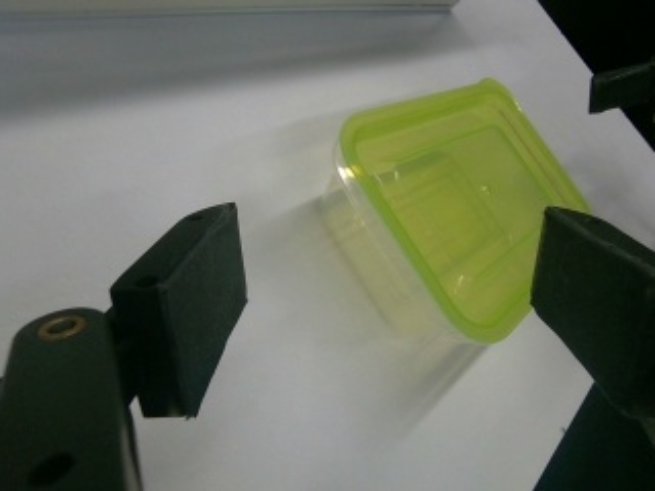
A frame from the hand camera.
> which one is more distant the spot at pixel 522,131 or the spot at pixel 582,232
the spot at pixel 522,131
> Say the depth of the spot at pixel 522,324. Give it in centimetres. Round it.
around 26 cm
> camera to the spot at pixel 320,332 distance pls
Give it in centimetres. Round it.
around 19 cm
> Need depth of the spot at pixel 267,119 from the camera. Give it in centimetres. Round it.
around 23 cm
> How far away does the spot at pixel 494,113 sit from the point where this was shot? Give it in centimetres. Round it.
around 26 cm
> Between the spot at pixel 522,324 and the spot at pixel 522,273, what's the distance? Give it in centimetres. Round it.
around 7 cm
